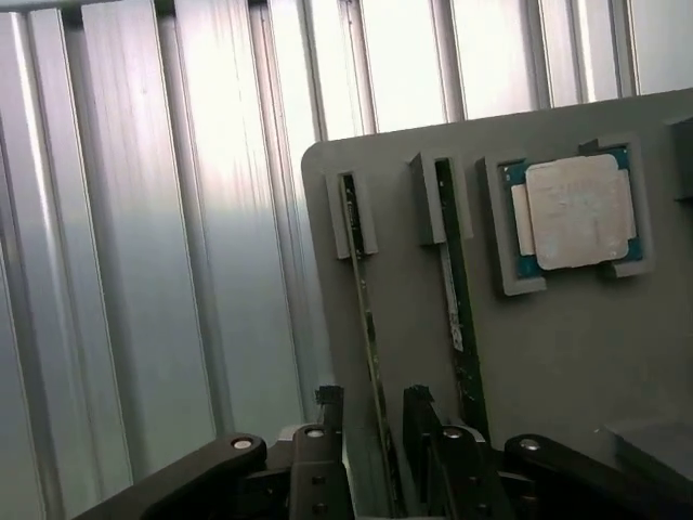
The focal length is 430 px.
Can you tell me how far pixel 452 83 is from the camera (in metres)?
0.190

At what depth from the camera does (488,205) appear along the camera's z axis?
6.82 inches

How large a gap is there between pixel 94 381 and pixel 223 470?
13.2 centimetres

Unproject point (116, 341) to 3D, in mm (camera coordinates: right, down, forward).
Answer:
(-101, 34, 187)

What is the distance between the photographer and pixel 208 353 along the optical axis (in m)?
0.188

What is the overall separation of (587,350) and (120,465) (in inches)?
8.36

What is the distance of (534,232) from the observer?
0.169m

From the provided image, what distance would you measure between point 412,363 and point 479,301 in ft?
0.128

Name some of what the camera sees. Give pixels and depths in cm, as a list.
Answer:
- grey holder tray [563, 358]: 18.4 cm
- square silver processor [574, 211]: 16.9 cm

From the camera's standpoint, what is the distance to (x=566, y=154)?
7.06 inches

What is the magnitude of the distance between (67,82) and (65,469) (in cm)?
17.1

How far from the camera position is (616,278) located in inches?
7.23

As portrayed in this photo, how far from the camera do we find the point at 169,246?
18.7 cm

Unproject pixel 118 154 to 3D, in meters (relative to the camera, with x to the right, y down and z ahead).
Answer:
(-0.100, -0.049, 0.186)

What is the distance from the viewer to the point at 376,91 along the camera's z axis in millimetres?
189
